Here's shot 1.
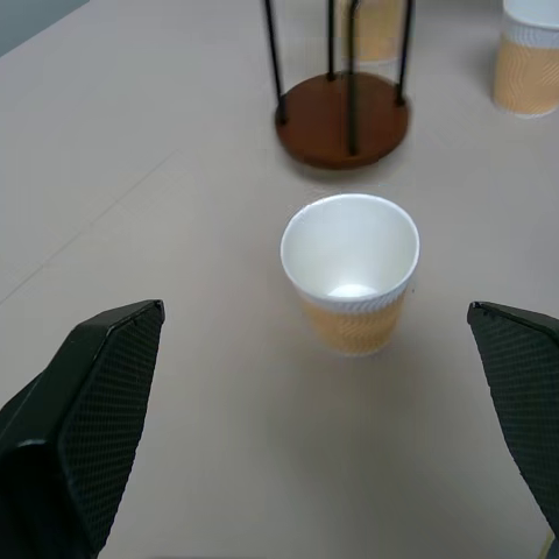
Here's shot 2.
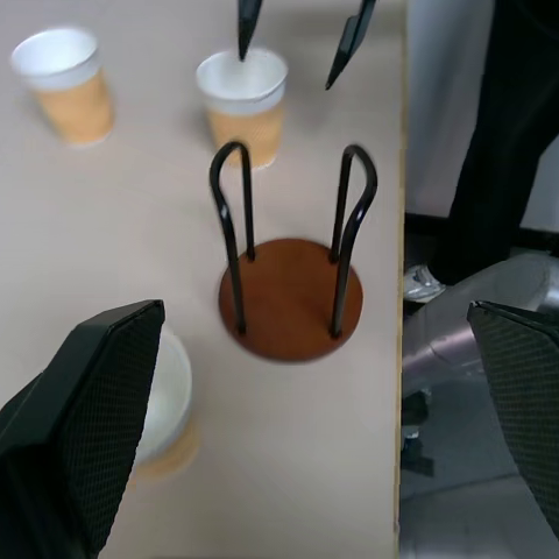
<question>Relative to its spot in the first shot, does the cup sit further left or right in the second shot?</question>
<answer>left</answer>
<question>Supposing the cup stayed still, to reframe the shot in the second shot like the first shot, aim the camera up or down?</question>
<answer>up</answer>
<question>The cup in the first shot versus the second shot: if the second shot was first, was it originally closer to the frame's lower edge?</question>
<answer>no</answer>
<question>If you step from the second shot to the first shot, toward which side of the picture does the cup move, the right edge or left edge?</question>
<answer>right edge</answer>
